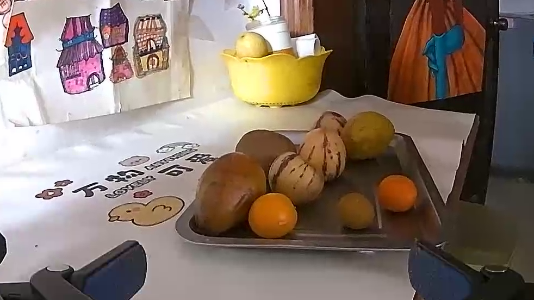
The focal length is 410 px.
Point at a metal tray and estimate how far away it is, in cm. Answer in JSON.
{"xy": [316, 227], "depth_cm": 30.7}
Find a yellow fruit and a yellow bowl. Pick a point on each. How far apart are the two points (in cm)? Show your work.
Yellow fruit: at (367, 133), depth ≈ 43.2 cm
Yellow bowl: at (277, 80), depth ≈ 69.4 cm
Offset across the image ≈ 14.1 cm
Depth offset = 69.4 - 43.2 = 26.2 cm
Distance = sqrt(offset across the image^2 + depth offset^2) = sqrt(14.1^2 + 26.2^2) = 29.8 cm
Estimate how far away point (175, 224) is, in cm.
29.2
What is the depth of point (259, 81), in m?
0.698
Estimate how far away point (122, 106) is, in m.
0.590
